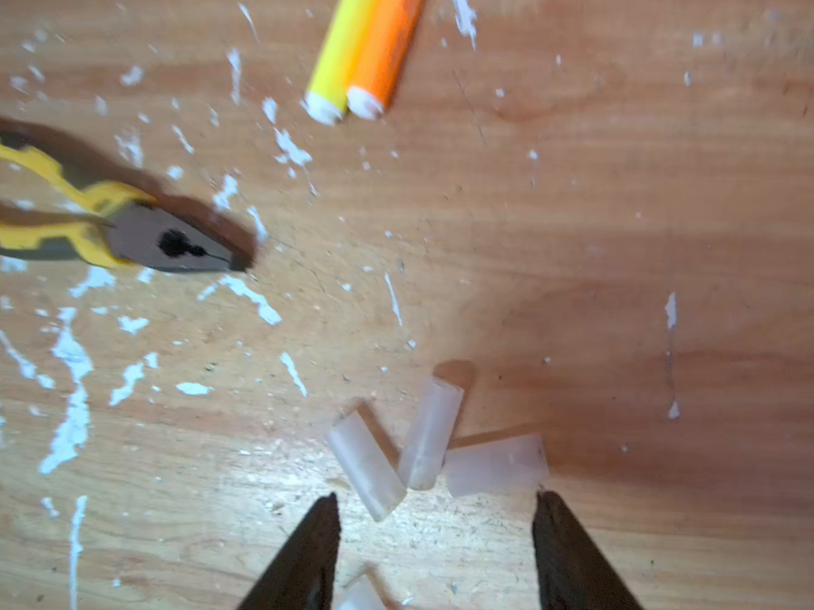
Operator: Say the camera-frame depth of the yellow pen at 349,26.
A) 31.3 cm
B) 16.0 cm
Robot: B)
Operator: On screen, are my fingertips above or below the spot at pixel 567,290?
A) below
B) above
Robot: A)
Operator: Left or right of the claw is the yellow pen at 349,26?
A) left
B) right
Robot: A)
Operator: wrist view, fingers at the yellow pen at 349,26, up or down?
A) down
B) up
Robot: B)
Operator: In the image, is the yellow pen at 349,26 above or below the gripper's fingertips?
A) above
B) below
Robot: A)
